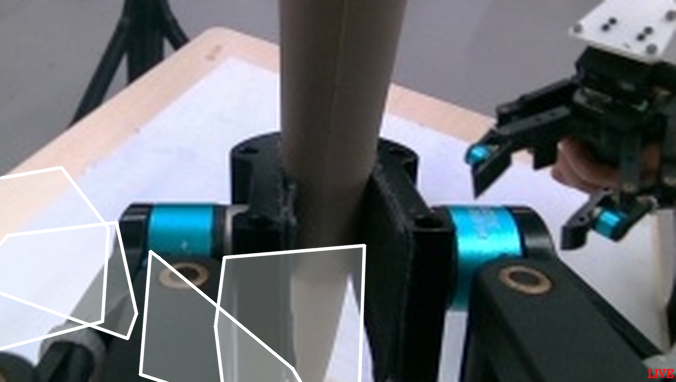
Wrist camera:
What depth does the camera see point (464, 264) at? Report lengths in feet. 0.3
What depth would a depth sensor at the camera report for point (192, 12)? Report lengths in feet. 7.2
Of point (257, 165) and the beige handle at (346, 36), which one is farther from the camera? point (257, 165)
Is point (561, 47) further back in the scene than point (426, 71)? yes
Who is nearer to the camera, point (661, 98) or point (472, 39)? point (661, 98)
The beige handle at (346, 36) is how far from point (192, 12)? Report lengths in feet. 7.5
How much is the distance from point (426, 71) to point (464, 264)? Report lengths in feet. 7.1
